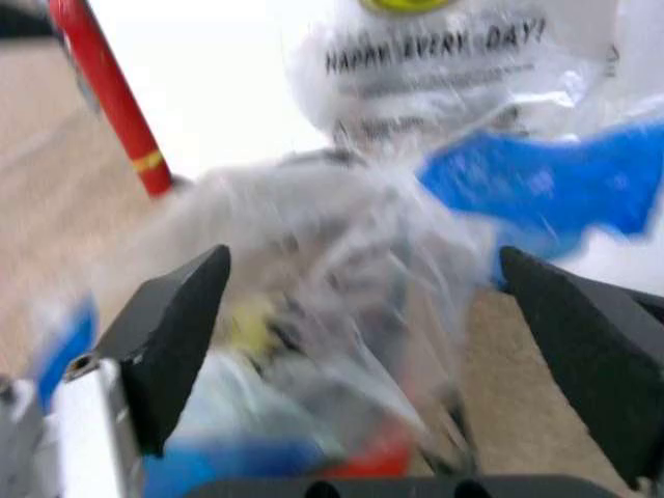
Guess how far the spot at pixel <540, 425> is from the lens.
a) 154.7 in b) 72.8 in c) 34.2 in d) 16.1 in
d
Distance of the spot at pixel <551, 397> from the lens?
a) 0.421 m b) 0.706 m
a
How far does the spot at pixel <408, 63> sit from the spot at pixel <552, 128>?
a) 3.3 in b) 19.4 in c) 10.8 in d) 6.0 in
d
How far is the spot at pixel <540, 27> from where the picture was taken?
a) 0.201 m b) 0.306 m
b
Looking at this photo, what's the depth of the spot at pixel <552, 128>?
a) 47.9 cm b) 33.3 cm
b
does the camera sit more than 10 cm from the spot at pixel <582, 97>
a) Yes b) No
a
